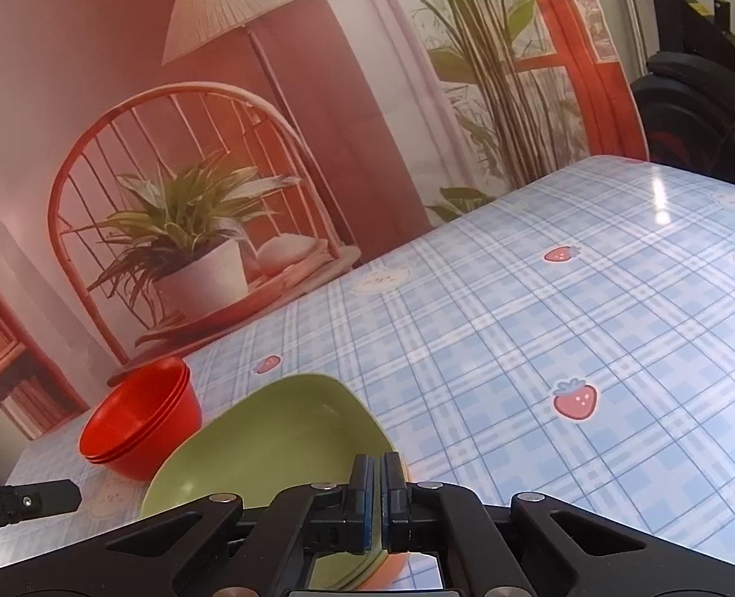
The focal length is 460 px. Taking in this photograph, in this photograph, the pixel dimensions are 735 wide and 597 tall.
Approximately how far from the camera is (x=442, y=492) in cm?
9.2

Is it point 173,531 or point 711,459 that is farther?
point 711,459

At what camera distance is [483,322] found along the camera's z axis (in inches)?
12.70

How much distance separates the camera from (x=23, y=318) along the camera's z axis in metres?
0.610

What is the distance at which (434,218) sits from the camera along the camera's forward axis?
678 millimetres

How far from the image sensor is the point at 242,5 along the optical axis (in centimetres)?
50.1

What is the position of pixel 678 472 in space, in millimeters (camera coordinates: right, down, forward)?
(140, 73, 162)

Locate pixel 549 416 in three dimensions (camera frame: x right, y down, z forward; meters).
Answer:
(0.096, 0.061, 0.226)

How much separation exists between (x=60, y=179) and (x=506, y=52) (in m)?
0.654

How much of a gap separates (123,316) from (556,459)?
0.656 meters

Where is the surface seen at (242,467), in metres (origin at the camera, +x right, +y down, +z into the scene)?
(-0.072, 0.094, 0.243)

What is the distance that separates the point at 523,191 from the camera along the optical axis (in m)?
0.508

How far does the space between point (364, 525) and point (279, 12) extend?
24.07 inches

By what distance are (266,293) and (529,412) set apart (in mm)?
503

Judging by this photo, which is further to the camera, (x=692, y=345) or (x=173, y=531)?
(x=692, y=345)

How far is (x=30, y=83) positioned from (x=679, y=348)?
781mm

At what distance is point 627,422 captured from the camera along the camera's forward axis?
0.199 m

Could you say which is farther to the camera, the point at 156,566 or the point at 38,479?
the point at 38,479

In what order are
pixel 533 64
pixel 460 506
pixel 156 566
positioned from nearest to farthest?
pixel 156 566 < pixel 460 506 < pixel 533 64

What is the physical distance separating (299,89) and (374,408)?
17.77 inches

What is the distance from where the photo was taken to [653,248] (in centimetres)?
30.4

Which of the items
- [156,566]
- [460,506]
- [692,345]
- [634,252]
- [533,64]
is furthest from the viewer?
[533,64]

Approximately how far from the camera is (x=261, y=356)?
436 mm
